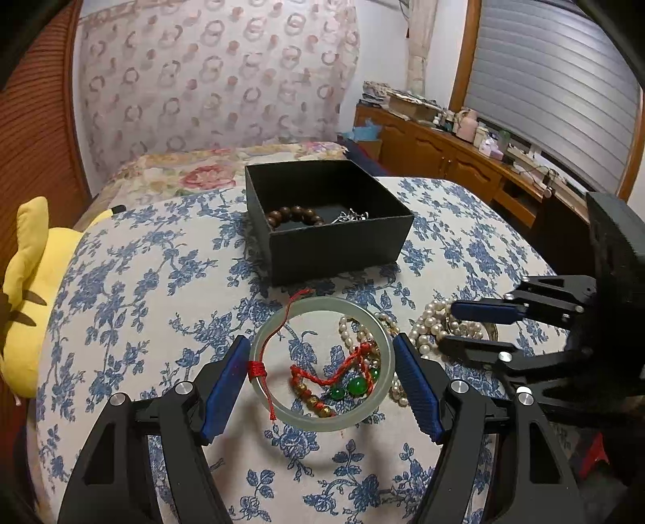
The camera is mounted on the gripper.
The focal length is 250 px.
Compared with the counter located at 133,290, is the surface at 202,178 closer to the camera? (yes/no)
No.
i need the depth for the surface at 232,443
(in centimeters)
11.5 centimetres.
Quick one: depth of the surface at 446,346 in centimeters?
16.8 centimetres.
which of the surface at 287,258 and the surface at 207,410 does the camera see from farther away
The surface at 287,258.
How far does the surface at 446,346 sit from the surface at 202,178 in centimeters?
110.4 centimetres.
